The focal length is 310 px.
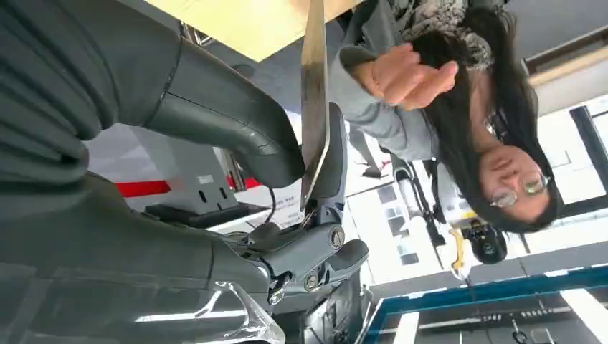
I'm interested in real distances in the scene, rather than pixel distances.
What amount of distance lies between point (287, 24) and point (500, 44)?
1.788 feet

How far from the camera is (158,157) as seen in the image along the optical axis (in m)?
1.120

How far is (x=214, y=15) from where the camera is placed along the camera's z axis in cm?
47.2

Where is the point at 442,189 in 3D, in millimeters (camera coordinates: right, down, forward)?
(751, 84, 1689)

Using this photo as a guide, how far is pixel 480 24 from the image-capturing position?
0.745 m

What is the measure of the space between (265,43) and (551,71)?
8.690 feet

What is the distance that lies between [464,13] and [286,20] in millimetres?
478

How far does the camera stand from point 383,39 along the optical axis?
0.720 m

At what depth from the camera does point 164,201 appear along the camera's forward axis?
1101 millimetres

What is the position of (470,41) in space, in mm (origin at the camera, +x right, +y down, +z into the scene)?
(393, -314, 728)

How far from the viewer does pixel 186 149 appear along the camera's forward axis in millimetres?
1130

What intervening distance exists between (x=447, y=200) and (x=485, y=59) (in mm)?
1063

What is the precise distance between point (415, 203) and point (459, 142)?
3.933ft

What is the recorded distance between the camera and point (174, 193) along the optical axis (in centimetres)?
109.7

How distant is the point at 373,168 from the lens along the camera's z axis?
3.593 meters

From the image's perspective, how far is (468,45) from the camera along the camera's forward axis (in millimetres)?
724

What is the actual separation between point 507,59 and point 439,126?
247mm

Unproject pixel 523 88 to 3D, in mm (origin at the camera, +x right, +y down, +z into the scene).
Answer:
(541, -213, 761)
